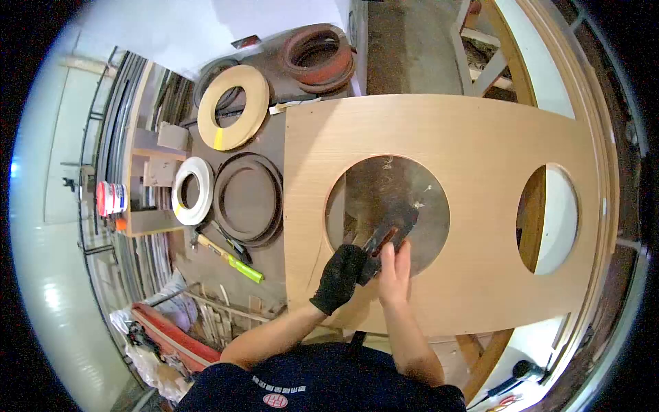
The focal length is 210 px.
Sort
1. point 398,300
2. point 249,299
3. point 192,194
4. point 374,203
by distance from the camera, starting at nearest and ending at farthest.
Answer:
point 398,300
point 192,194
point 374,203
point 249,299

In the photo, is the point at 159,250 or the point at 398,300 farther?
the point at 159,250

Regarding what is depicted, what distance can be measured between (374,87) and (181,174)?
3.882ft

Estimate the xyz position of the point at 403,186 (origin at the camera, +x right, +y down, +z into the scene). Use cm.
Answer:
(42.4, -11.8, 120.1)

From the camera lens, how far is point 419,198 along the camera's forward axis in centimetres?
119.3

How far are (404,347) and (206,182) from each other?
26.96 inches

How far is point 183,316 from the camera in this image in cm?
131.7

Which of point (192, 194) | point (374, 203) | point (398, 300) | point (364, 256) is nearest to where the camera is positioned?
point (398, 300)

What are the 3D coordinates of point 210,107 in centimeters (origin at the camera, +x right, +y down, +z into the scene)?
(-40.5, -32.9, 56.8)

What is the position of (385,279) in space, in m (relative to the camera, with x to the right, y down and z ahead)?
(0.094, 0.128, 0.346)

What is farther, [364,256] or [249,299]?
[249,299]

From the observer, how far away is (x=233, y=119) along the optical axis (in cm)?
58.8

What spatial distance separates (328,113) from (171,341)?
1.158 m

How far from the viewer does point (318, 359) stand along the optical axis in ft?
1.657

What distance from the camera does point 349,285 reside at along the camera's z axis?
374mm

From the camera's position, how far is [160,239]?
1624mm

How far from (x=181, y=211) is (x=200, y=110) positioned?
1.179 feet

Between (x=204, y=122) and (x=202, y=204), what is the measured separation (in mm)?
273

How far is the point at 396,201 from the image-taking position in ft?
3.957

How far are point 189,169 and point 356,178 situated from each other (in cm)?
88.3

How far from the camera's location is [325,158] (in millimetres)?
497

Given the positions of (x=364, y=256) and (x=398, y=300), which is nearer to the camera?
(x=398, y=300)

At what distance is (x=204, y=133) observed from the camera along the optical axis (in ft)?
1.876
